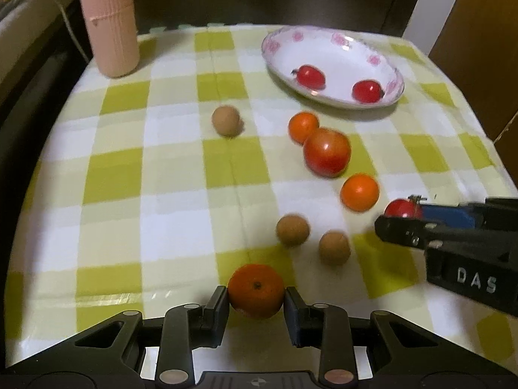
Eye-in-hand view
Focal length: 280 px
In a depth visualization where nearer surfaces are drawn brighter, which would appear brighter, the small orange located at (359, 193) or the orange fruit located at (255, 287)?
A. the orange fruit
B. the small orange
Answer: A.
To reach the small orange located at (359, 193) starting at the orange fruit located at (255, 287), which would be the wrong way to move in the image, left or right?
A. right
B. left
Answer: B.
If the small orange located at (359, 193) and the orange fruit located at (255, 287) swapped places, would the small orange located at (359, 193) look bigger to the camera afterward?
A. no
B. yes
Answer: B.
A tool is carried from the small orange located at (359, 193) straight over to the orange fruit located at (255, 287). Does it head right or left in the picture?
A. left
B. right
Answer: A.
